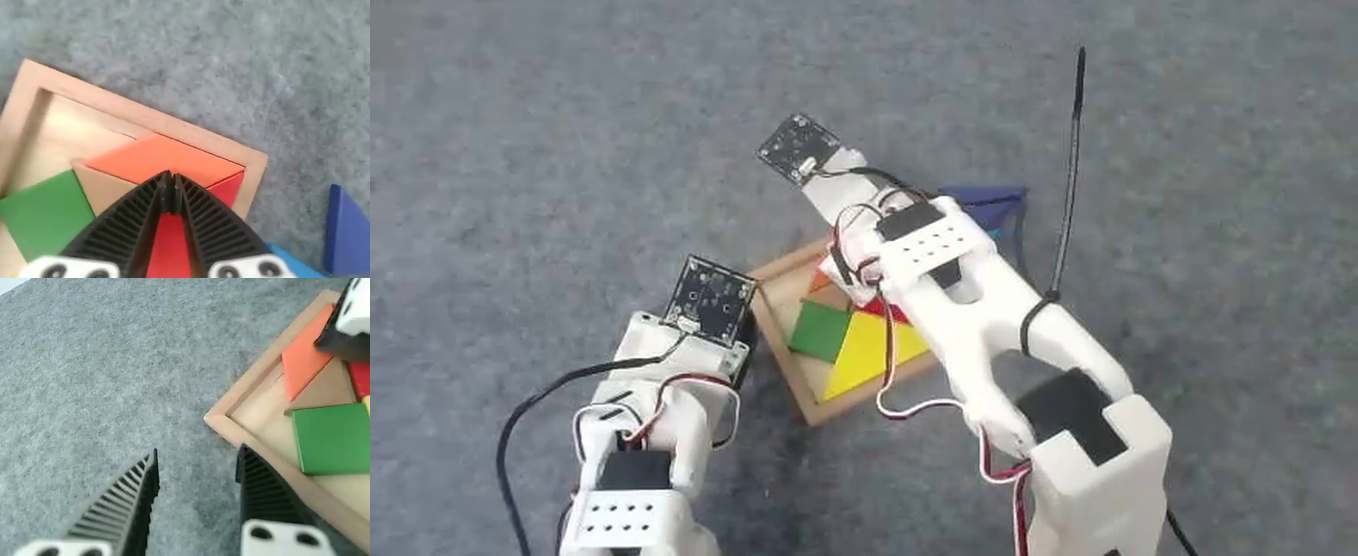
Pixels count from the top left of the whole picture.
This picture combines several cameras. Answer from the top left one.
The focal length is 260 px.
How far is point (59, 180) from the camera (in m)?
0.12
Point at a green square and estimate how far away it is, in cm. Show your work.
Position in the image: (46, 211)
Opposite edges: (11, 235), (86, 199)
Apparent size = √((86 - 11)² + (235 - 199)²) = 83 px
Actual size ≈ 3.6 cm
Distance from the camera = focal length × actual size / apparent size = 260 × 3.6 / 83 = 11.3 cm
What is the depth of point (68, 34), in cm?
12.3
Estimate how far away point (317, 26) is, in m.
0.14
